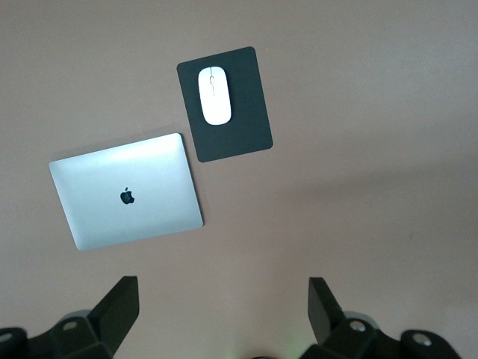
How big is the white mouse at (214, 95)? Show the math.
Actual size ≈ 11.4 cm
Edges: (210, 66), (219, 124)
Size in the image = √((219 - 210)² + (124 - 66)²) = 59 px
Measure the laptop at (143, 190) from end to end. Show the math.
Actual size ≈ 30.5 cm
Edges: (63, 209), (191, 179)
Size in the image = √((191 - 63)² + (209 - 179)²) = 131 px
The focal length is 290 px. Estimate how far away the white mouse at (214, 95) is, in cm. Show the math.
Distance from the camera = focal length × actual size / size in the image = 290 × 11.4 / 59 = 56.0 cm
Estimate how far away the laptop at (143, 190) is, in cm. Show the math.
Distance from the camera = focal length × actual size / size in the image = 290 × 30.5 / 131 = 67.5 cm
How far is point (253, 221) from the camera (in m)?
0.65
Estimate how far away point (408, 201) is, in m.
0.63
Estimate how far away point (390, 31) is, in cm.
56.6
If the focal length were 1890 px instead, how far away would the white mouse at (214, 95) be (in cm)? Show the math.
Distance from the camera = focal length × actual size / size in the image = 1890 × 11.4 / 59 = 365.2 cm
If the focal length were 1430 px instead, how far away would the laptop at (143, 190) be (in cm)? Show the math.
Distance from the camera = focal length × actual size / size in the image = 1430 × 30.5 / 131 = 332.9 cm
